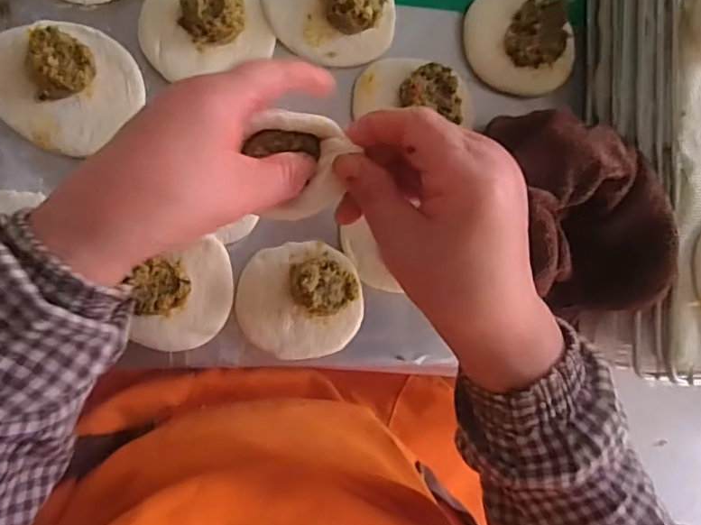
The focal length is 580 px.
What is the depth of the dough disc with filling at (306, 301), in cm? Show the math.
Edges: (234, 301), (364, 301)
Real size ≈ 8.8 cm
Size in the image = 364 - 234 = 130 px
Distance = focal length × real size / size in the image = 580 × 8.8 / 130 = 39.3 cm
